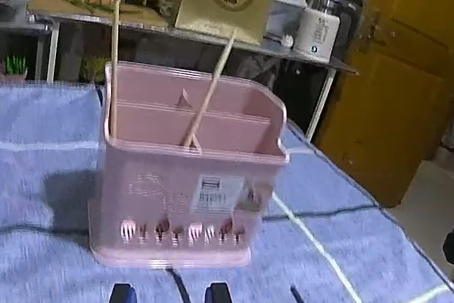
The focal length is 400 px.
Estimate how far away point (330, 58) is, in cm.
135.2
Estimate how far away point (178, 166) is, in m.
0.289
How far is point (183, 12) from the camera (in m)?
1.188
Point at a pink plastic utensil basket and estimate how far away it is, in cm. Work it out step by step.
Pixel: (165, 205)
Edges: (100, 161), (274, 184)
Span in the image = √((274 - 100)² + (184 - 161)²) = 176 px
Real span ≈ 13.9 cm
Depth = focal length × real span / span in the image = 400 × 13.9 / 176 = 31.6 cm
